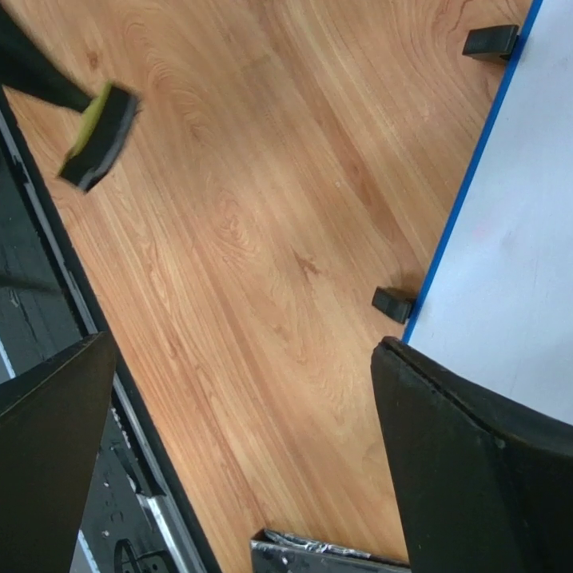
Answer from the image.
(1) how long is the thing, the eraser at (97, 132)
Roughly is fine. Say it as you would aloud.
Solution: Five centimetres
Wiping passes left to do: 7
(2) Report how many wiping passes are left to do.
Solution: There are 7 wiping passes left to do.
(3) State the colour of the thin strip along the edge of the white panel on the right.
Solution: The strip is blue.
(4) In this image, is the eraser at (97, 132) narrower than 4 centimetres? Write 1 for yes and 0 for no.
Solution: 1
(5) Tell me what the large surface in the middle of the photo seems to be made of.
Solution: It seems to be made of wood, or a wood-look laminate.
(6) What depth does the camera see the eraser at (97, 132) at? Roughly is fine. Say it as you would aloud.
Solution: Twenty-two centimetres
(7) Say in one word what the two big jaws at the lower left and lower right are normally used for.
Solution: Gripping
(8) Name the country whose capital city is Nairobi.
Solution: Kenya
